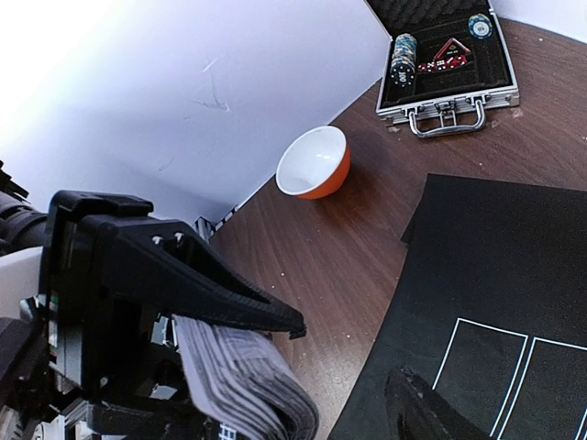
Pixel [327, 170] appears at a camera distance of 18 in.
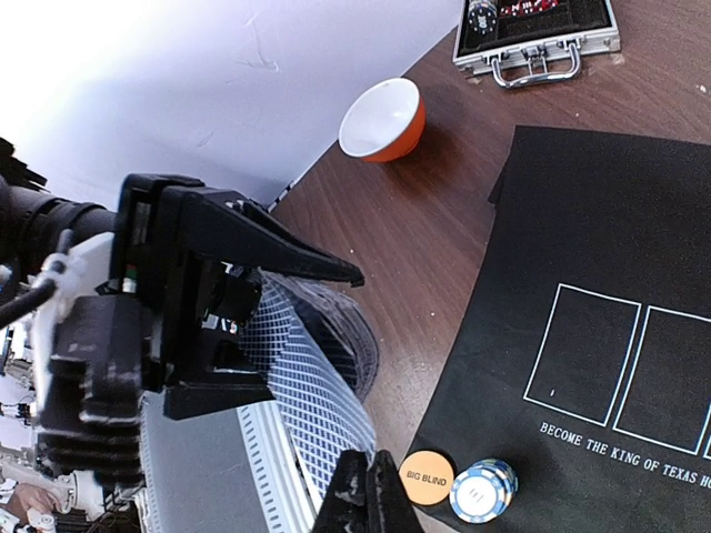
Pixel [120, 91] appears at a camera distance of 17 in.
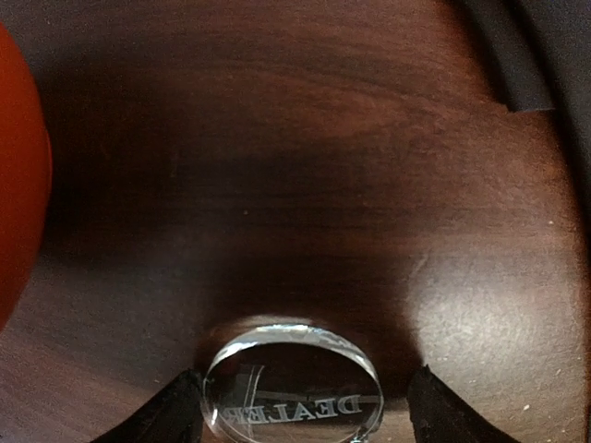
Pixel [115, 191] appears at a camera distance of 3 in.
